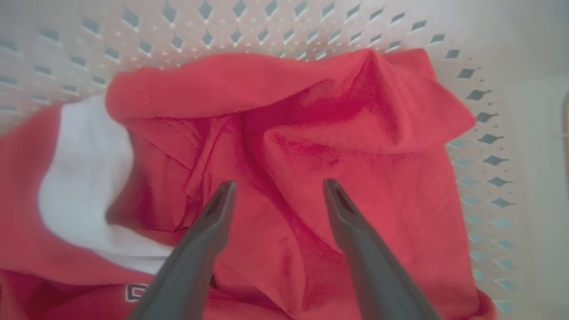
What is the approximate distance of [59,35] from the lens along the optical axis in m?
0.082
